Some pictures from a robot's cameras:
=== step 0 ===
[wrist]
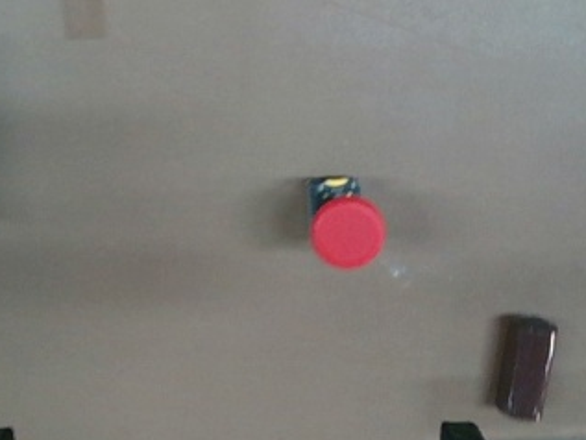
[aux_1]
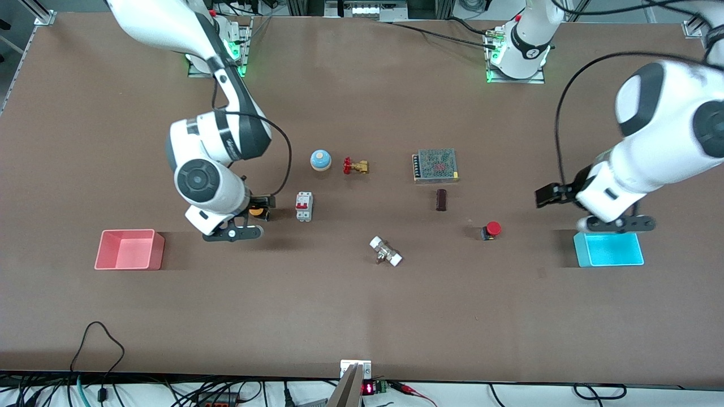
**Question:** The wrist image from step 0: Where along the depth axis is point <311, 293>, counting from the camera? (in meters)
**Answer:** 0.457 m

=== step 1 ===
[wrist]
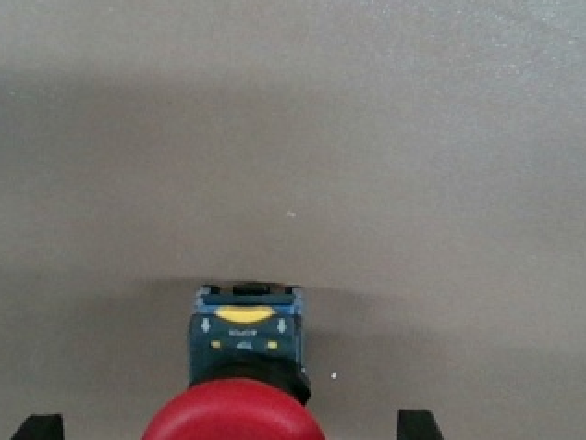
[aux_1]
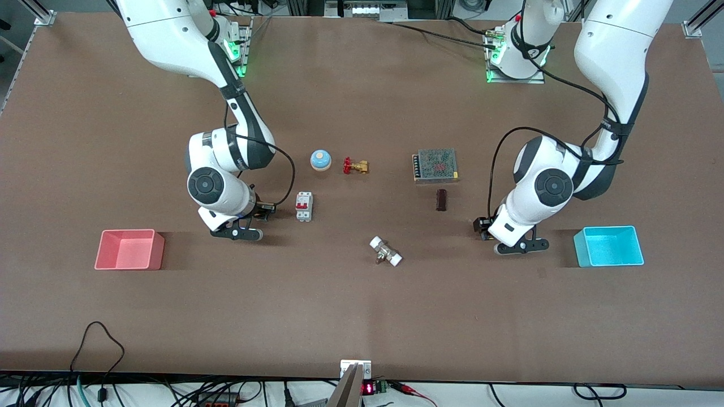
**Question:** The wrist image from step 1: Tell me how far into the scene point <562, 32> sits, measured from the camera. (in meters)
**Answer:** 0.197 m

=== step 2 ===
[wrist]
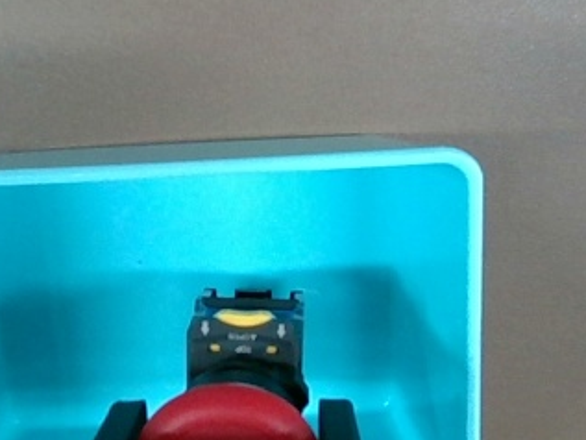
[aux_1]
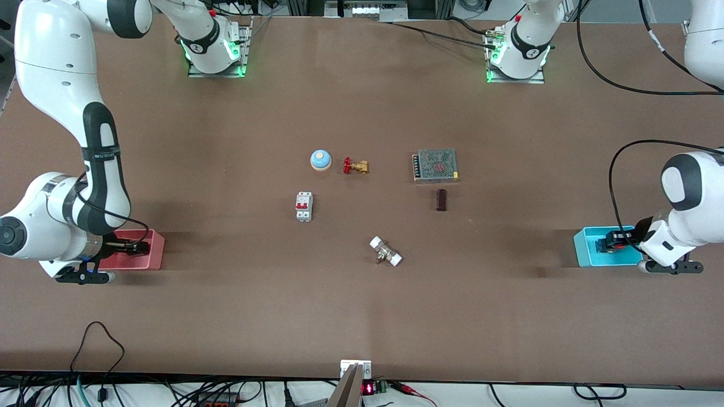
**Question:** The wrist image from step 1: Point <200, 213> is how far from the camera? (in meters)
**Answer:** 0.207 m

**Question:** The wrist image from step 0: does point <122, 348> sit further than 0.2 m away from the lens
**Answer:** Yep

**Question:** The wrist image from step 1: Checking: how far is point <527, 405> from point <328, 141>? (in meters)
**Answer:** 0.101 m

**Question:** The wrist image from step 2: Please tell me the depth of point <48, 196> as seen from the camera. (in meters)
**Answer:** 0.219 m

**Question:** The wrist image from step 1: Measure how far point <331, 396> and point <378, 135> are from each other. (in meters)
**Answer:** 0.080 m

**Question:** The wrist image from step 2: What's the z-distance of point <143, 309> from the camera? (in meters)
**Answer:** 0.232 m

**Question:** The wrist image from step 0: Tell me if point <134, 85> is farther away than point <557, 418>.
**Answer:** Nope

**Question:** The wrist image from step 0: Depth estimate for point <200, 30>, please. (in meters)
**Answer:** 0.413 m

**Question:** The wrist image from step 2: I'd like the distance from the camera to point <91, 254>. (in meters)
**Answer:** 0.226 m

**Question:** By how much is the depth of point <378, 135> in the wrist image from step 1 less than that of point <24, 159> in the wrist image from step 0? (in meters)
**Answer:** 0.219 m

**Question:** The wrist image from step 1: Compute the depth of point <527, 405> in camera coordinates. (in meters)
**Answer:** 0.222 m

